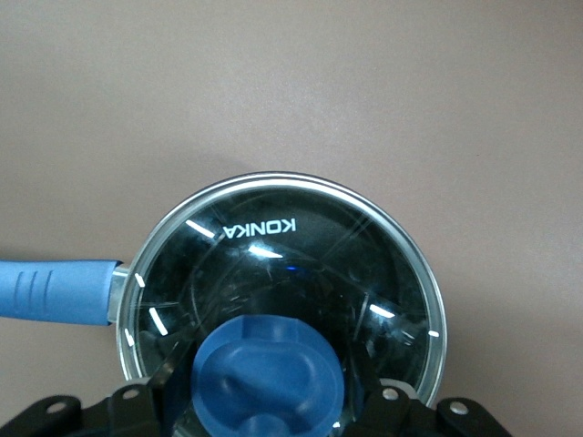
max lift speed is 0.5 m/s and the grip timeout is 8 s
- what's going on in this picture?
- a pan with a blue handle and a glass lid with a blue knob sits on a plain beige surface, with black gripper parts at the bottom edge.
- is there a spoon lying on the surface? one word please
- no
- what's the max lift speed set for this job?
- 0.5 m/s
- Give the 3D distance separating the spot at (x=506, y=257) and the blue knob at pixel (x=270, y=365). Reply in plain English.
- Just about 0.209 m.
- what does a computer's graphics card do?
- it processes and renders images so they can be shown on a display.
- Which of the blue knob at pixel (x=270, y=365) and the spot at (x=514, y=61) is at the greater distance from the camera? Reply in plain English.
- The spot at (x=514, y=61), by depth.
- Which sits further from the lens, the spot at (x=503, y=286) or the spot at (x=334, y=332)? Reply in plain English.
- The spot at (x=503, y=286), by depth.
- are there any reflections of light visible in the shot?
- yes, several bright white streaks of light reflect off the glass.
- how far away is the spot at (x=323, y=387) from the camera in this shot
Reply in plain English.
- Its depth is about 0.132 m.
